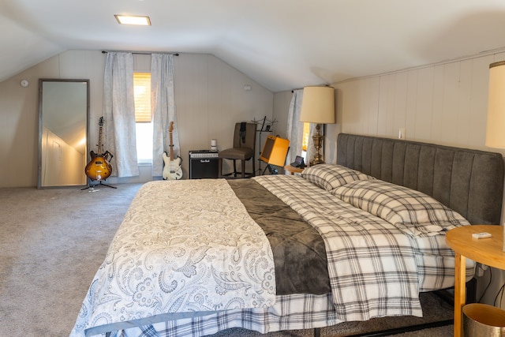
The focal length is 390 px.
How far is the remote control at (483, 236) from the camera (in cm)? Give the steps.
Edges: (472, 236), (491, 234)
Actual size across the line of sight ≈ 8.7 cm
Size in the image = √((491 − 472)² + (236 − 234)²) = 19 px
Distance = focal length × actual size ÷ size in the image = 390 × 8.7 ÷ 19 = 178.6 cm
